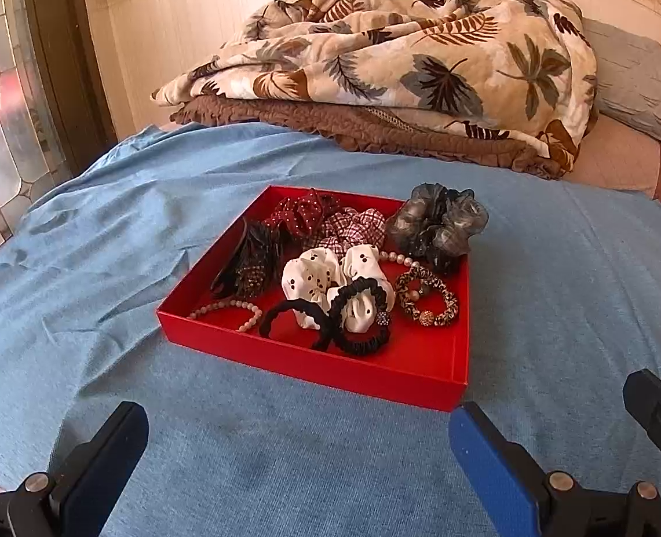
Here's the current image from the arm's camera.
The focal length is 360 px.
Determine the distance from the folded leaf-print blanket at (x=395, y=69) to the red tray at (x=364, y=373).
0.521 m.
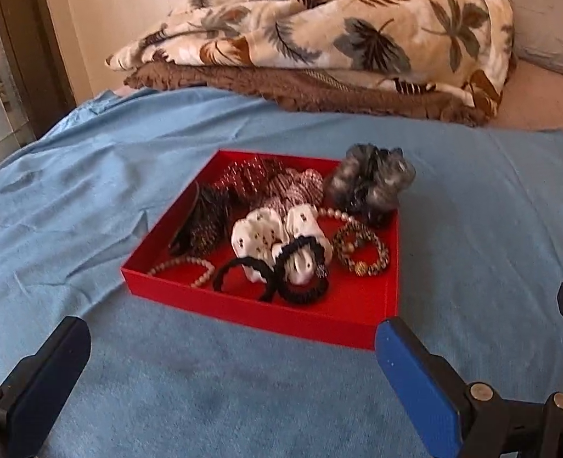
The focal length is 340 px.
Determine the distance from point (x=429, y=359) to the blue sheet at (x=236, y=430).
0.168 m.
